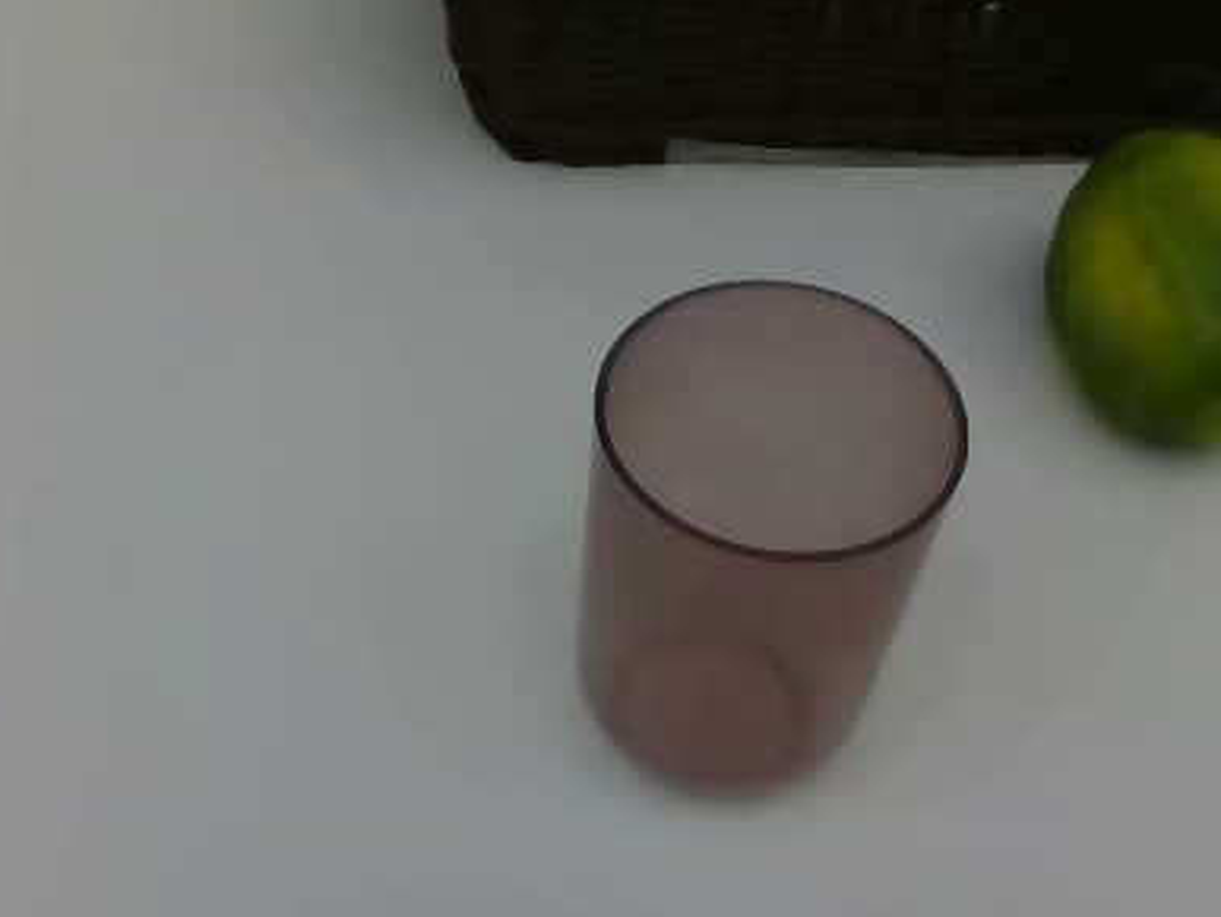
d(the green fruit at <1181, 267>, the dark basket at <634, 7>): 144 millimetres
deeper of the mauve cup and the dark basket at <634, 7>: the dark basket
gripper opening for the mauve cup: 61 millimetres
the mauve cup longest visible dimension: 102 millimetres
